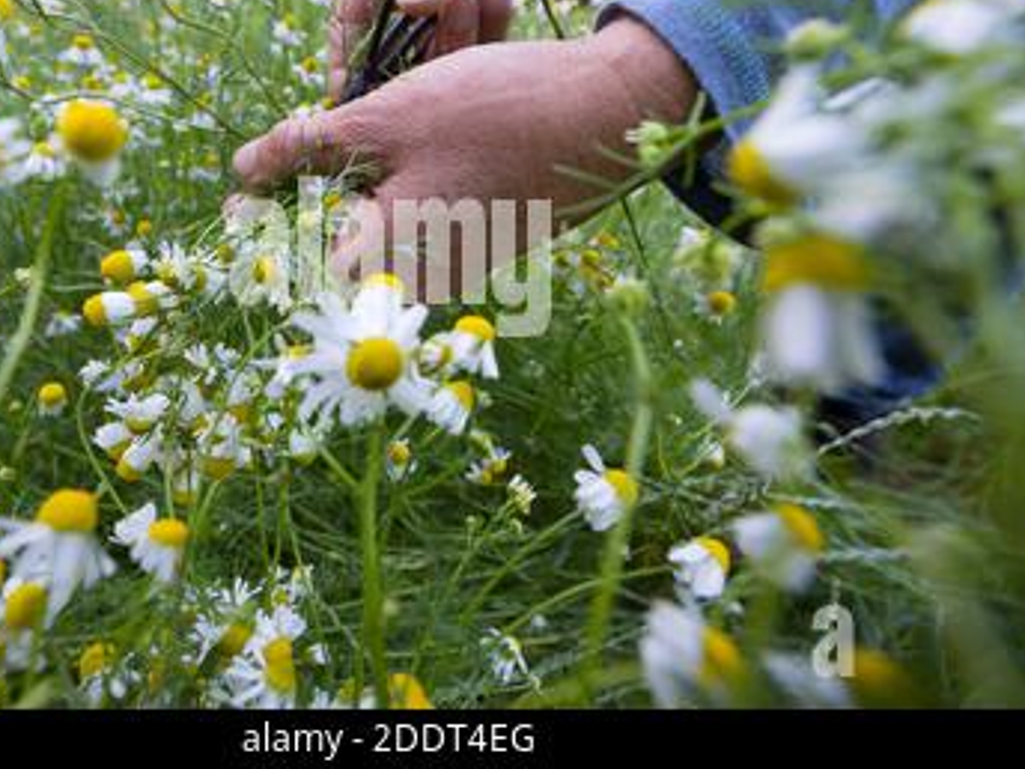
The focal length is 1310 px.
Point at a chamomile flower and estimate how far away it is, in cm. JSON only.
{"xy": [820, 314], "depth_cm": 15.7}
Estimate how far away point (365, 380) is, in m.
0.234
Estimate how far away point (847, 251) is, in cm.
15.6
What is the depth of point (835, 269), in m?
0.156
